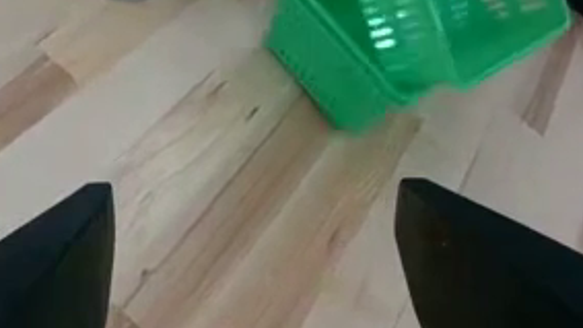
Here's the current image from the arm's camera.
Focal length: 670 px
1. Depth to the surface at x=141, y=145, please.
Close to 36.7 centimeters.
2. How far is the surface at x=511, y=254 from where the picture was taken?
Somewhere near 8.3 centimeters.
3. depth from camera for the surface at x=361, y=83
The surface at x=361, y=83 sits about 41.0 centimeters away.
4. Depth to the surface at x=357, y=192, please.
43.0 centimeters from the camera.
